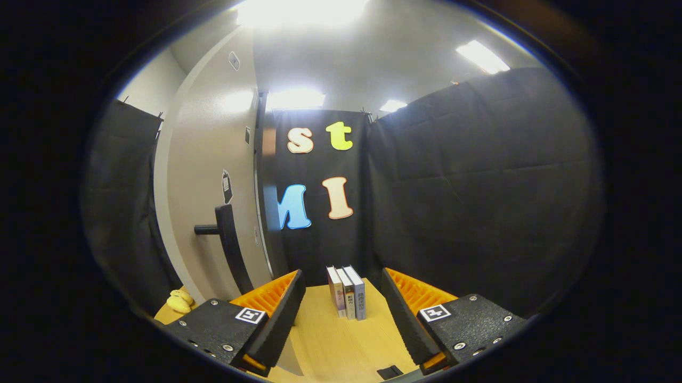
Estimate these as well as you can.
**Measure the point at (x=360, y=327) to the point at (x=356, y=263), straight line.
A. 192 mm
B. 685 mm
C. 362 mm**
B

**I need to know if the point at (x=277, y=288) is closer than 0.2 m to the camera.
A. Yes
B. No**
A

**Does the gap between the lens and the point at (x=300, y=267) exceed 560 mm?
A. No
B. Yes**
B

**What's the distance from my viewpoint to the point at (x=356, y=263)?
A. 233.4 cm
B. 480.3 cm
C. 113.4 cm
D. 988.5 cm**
C

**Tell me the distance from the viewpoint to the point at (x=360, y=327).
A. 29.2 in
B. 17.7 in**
B

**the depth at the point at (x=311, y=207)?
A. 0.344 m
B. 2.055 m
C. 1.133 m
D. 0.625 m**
C

